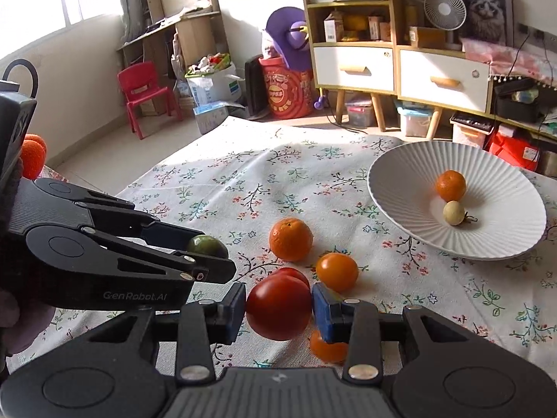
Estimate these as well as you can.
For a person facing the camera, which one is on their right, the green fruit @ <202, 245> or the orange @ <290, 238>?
the green fruit
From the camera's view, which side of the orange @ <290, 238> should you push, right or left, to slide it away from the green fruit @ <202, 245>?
left
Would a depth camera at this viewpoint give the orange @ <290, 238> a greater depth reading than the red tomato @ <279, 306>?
yes
